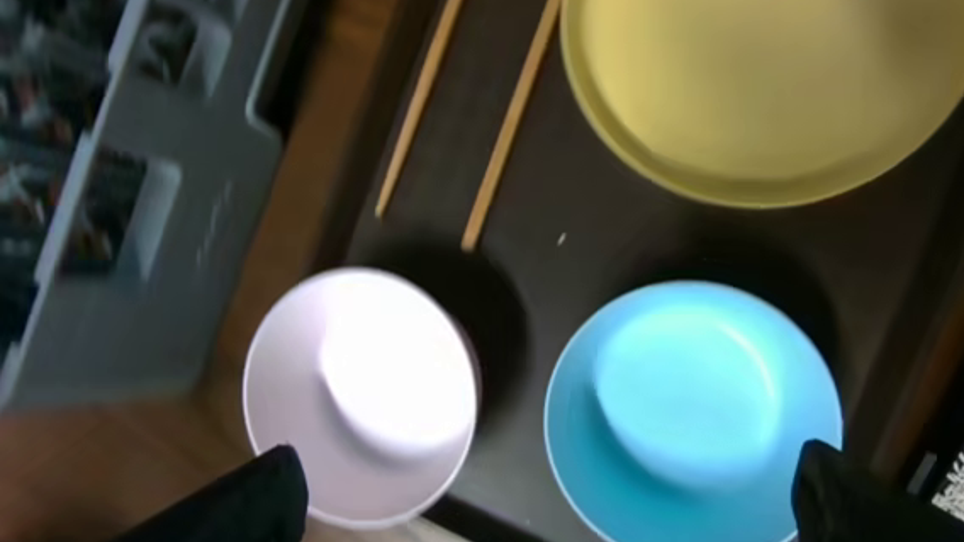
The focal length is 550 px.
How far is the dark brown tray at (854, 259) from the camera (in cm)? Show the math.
Actual size ≈ 30.4 cm
Edge pixels: (360, 135), (938, 316)
Apparent size = √((938 − 360)² + (316 − 135)²) = 606 px
Depth = focal length × actual size ÷ apparent size = 550 × 30.4 ÷ 606 = 27.6 cm
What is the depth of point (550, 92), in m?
0.285
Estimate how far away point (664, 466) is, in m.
0.268
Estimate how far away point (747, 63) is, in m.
0.266
